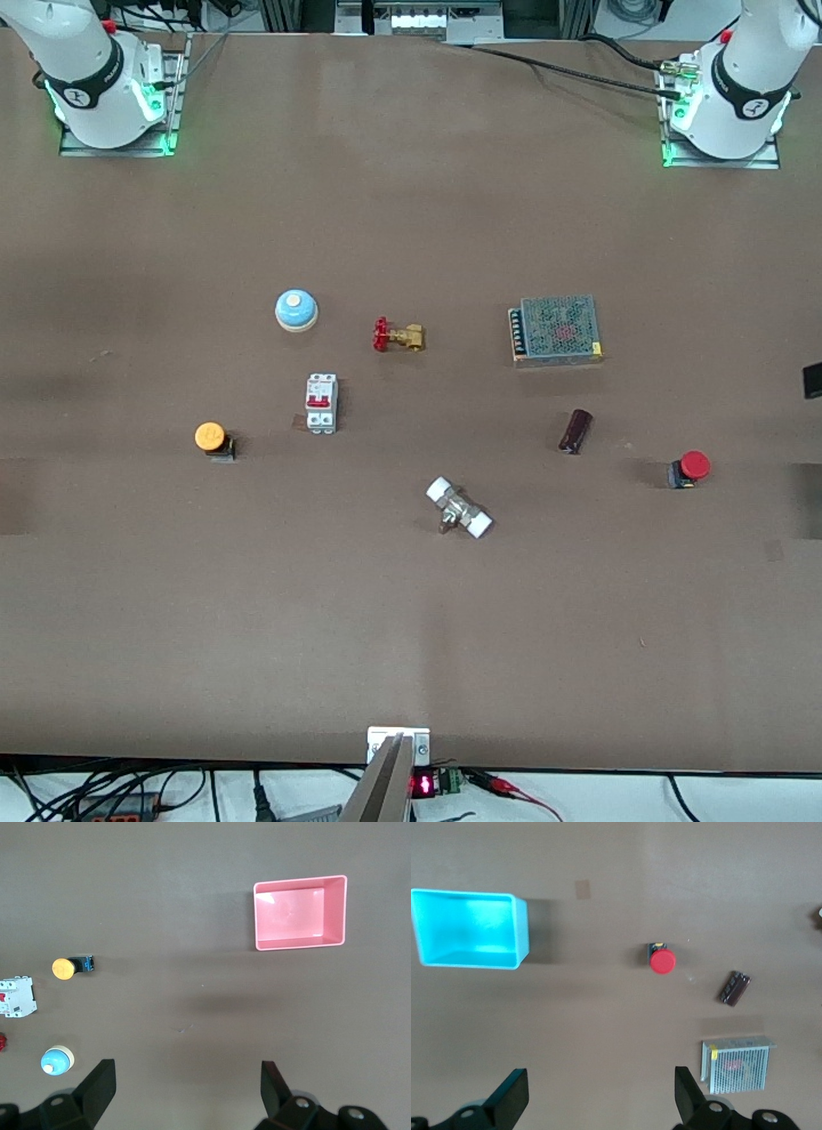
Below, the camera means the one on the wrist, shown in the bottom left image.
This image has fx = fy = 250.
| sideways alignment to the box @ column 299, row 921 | right: 7 in |
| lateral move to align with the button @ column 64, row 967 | left: 9 in |
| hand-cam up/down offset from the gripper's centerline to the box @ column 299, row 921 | up: 5 in |
